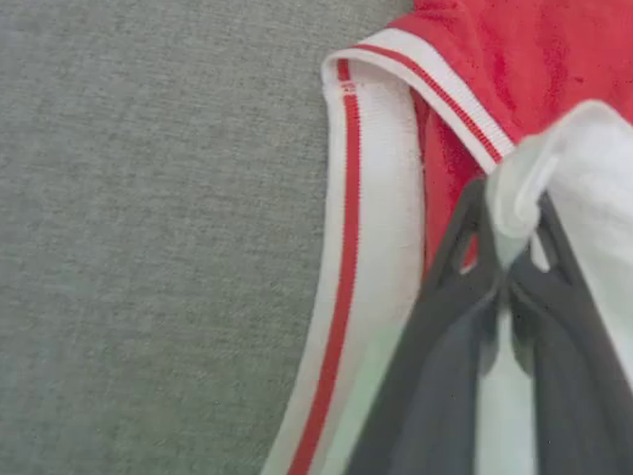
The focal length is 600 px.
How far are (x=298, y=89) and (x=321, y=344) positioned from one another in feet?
0.23

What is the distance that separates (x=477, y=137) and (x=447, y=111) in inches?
0.42

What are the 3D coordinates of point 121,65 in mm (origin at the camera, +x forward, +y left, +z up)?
(175, 52, 47)

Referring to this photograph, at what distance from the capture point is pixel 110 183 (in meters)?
0.16

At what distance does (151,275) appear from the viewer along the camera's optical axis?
153 mm

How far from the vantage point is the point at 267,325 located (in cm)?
14.7

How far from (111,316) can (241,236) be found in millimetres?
32

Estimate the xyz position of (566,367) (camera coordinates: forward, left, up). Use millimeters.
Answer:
(69, -29, -16)

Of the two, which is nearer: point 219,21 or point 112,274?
point 112,274

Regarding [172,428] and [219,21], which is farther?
[219,21]

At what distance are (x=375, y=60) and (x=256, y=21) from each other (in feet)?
0.14

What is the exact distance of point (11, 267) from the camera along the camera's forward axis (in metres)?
0.16

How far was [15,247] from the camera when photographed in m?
0.16

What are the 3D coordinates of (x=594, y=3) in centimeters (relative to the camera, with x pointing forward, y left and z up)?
(16.7, -8.6, 7.4)

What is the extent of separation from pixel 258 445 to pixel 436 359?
76mm

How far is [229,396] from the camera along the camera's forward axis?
0.466 ft

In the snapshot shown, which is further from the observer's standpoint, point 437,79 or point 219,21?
point 219,21

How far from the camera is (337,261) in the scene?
0.15m

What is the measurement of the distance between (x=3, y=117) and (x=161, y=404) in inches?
3.34

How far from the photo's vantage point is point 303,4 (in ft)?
0.60

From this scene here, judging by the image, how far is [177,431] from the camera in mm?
141
